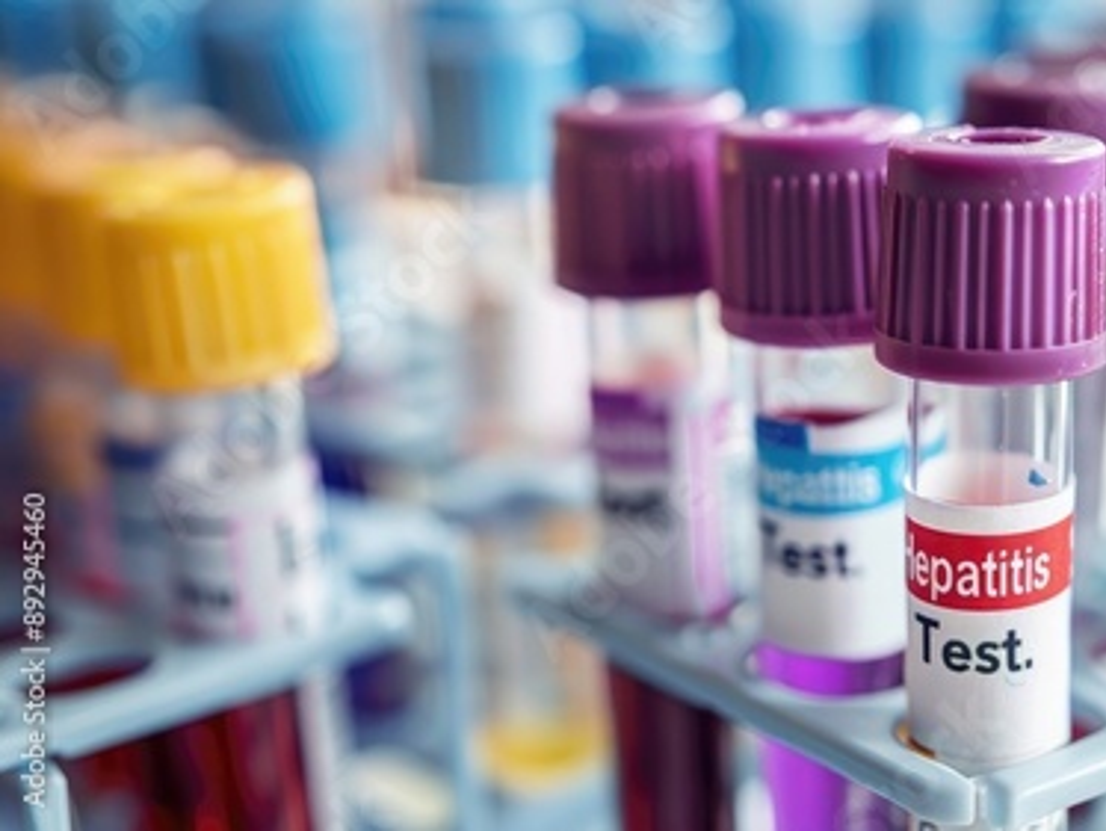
Question: Out of the purple screw cap near (995, 258) and the yellow screw cap near (220, 285), which one is the farther away?
(a) the purple screw cap
(b) the yellow screw cap
Answer: (b) the yellow screw cap

Question: How far is the yellow screw cap near (220, 285) located from the blood collection tube near (1001, 424)?
(a) 5 in
(b) 3 in
(c) 8 in
Answer: (b) 3 in

